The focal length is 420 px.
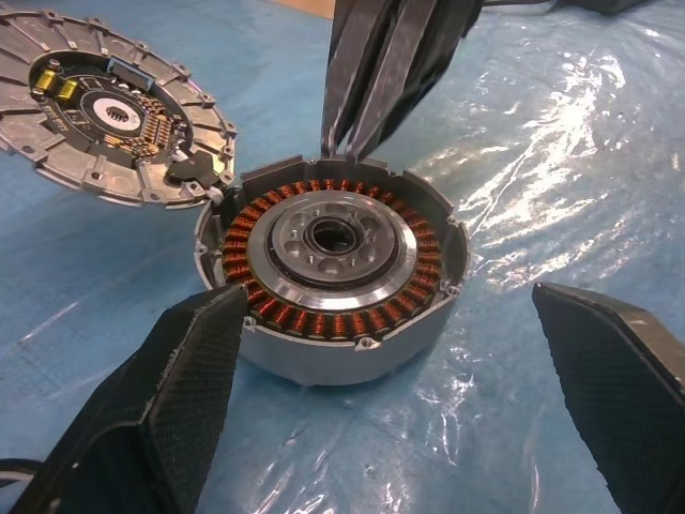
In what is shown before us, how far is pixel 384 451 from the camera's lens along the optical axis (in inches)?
5.08

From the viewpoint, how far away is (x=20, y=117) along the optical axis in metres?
0.123

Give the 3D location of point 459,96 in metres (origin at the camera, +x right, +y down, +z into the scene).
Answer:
(0.083, -0.114, 0.298)

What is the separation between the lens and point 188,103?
0.177 meters

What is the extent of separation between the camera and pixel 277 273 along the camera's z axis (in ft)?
0.455

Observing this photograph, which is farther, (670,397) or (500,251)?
(500,251)

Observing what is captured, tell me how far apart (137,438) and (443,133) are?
0.247 m

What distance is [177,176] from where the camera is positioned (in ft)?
0.481

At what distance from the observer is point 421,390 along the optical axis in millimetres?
144

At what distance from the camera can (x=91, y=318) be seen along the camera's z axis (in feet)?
0.506

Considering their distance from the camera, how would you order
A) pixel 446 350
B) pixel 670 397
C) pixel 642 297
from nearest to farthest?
pixel 670 397, pixel 446 350, pixel 642 297

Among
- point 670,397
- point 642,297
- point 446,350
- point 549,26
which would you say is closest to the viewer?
point 670,397

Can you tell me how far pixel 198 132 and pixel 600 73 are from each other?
0.342 metres

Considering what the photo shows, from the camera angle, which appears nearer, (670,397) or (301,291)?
(670,397)

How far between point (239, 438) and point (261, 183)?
0.308ft

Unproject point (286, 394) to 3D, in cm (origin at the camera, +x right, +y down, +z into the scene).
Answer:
(-1.9, 4.5, 14.0)

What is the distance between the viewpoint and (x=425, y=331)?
132mm

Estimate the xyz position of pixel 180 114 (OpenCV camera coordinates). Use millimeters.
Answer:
(-67, -60, 174)

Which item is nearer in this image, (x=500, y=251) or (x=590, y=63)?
(x=500, y=251)

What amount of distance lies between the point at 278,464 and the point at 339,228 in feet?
0.261

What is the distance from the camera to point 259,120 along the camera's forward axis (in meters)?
0.259

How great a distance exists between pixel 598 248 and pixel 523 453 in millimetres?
115

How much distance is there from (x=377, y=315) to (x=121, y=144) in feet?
0.351
